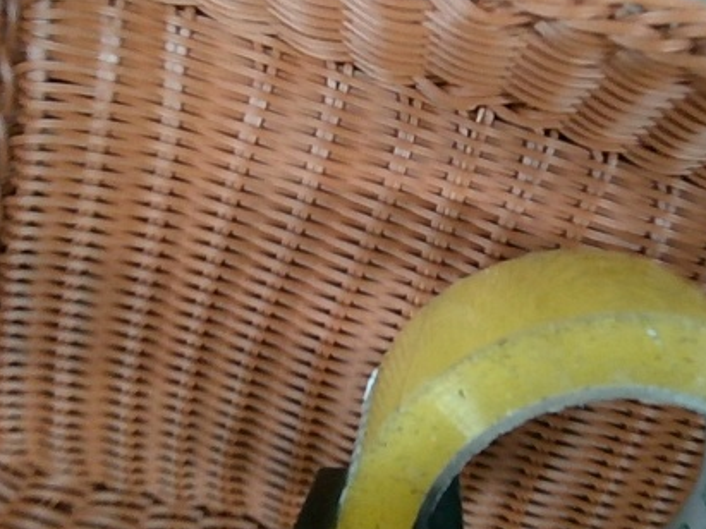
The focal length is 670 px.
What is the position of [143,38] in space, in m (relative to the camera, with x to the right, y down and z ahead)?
(-0.062, -0.068, 0.210)

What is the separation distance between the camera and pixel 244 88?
0.690ft

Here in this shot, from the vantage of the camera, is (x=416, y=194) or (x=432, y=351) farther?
(x=416, y=194)

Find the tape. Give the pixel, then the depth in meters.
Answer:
(596, 447), 0.232 meters

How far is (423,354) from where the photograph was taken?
143 mm

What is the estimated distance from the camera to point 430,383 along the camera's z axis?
125 millimetres

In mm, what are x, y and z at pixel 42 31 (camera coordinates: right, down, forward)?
(-92, -70, 212)

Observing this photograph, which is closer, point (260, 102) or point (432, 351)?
point (432, 351)

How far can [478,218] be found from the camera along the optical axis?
0.214 metres

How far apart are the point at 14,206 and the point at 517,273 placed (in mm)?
167

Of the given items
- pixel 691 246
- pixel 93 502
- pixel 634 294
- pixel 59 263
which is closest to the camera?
pixel 634 294

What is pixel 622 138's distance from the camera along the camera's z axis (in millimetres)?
191

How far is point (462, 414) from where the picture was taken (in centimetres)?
12.4

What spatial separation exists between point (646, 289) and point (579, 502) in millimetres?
136

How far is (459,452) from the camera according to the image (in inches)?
4.94

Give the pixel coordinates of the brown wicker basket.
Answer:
[131, 258]

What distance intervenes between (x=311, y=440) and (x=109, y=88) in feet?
0.444

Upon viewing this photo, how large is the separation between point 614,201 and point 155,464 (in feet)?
0.618

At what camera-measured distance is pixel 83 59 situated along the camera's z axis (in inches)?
8.40
